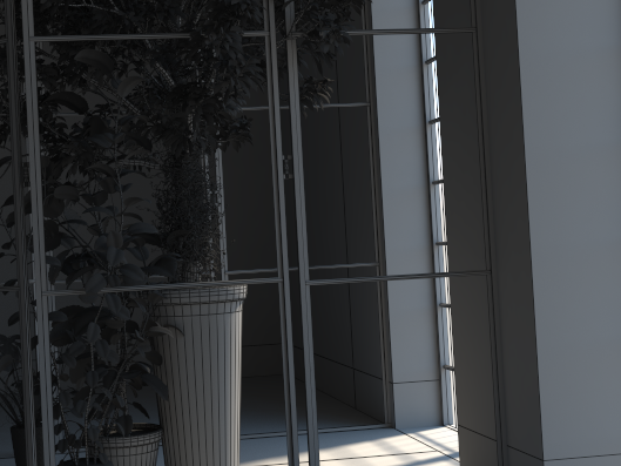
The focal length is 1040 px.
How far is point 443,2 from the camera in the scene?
17.7 feet

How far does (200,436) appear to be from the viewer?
17.5 ft

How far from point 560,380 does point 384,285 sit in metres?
2.80

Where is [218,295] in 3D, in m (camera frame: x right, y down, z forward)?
(-0.47, 0.32, 5.33)

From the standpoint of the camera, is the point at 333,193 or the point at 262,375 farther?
the point at 262,375

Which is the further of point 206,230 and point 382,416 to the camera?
point 382,416

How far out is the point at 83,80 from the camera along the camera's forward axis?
225 inches

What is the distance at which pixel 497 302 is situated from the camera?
4.92 meters

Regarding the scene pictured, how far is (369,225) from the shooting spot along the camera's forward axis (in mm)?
7593

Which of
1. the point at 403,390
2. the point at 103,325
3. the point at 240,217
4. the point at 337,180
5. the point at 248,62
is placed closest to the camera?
the point at 248,62

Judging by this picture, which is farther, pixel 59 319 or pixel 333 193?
pixel 333 193

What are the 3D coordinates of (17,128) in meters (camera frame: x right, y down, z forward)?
(-1.28, -0.46, 4.46)

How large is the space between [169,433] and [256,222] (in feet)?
17.6

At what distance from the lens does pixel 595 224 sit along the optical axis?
4637mm

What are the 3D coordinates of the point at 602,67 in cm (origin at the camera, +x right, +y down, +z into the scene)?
(127, -72, 466)

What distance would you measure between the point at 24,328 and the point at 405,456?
275 centimetres

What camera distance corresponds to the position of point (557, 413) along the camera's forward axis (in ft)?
15.0

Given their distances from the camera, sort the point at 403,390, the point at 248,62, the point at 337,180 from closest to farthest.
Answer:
the point at 248,62, the point at 403,390, the point at 337,180

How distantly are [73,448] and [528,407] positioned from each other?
2146 millimetres

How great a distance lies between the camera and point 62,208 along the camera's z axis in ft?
17.8

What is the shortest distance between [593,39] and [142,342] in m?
2.49

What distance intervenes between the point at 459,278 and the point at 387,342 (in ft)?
6.56

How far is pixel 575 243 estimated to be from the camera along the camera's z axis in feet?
15.1
